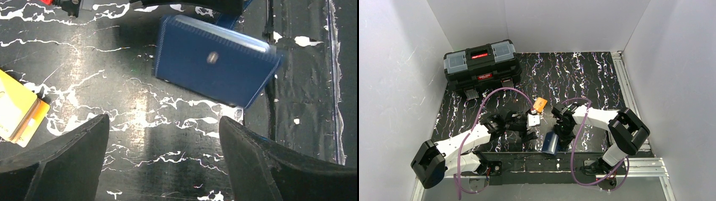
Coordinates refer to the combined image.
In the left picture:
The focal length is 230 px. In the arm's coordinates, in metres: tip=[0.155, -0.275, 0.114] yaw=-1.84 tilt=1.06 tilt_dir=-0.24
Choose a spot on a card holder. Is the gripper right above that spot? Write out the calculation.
Card holder: pixel (213, 64)
Where the gripper would land: (168, 126)
Error right in the picture ≈ 0.043 m
Error up in the picture ≈ 0.053 m
Picture right, in the arm's axes = (cos(yaw), sin(yaw)) = (cos(-1.84), sin(-1.84)) = (-0.266, -0.964)
Picture up, in the arm's axes = (-sin(yaw), cos(yaw)) = (0.964, -0.266)
Move = error right × picture right + error up × picture up = 0.043 × (-0.266, -0.964) + 0.053 × (0.964, -0.266) = (0.040, -0.056) m
Target = tip + move = (0.155, -0.275) + (0.040, -0.056) = (0.195, -0.331) m
Distance to move = √(0.040² + (-0.056)²) = 0.069 m
Lined up (within 0.02 m)? 0.069 ≥ 0.02, so no
